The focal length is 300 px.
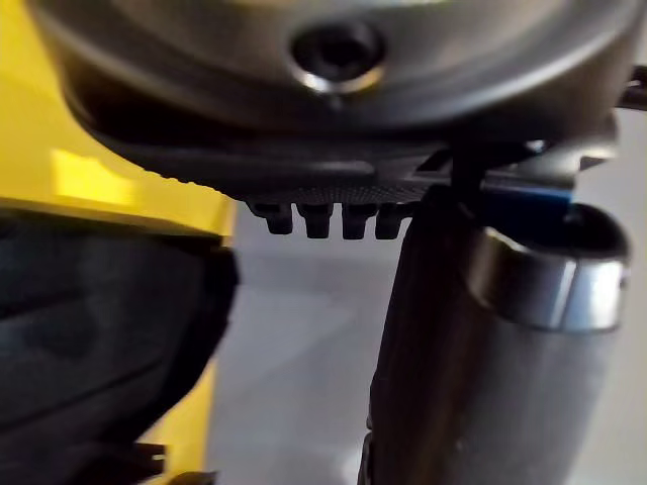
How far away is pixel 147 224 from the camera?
204 mm

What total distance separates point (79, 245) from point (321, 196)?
0.154 m

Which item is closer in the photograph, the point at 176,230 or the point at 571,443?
the point at 571,443

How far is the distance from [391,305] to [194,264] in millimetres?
214

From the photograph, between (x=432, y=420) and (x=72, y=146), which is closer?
(x=432, y=420)

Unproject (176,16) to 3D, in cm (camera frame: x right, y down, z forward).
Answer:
(-2.0, -3.0, 3.7)

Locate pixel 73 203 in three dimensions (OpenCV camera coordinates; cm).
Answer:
(-14.6, -3.1, 16.7)

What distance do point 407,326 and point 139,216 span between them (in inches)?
8.07

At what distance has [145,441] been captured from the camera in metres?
0.224

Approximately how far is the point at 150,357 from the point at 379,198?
206 millimetres

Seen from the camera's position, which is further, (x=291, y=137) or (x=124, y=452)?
(x=124, y=452)

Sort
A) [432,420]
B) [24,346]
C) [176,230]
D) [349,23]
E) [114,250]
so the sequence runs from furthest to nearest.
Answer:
1. [176,230]
2. [114,250]
3. [24,346]
4. [432,420]
5. [349,23]

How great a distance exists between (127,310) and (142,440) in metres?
0.107

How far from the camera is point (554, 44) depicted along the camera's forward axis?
0.128ft

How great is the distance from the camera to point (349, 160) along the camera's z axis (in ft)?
0.176

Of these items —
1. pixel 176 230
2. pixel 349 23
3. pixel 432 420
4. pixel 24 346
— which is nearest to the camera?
pixel 349 23

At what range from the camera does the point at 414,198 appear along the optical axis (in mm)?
92

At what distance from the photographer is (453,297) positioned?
53 mm

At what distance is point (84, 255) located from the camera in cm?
16.2

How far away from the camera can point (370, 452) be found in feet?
0.284

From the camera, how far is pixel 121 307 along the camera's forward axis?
0.180 m

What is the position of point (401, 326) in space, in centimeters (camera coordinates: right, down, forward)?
(1.5, 1.6, 6.9)
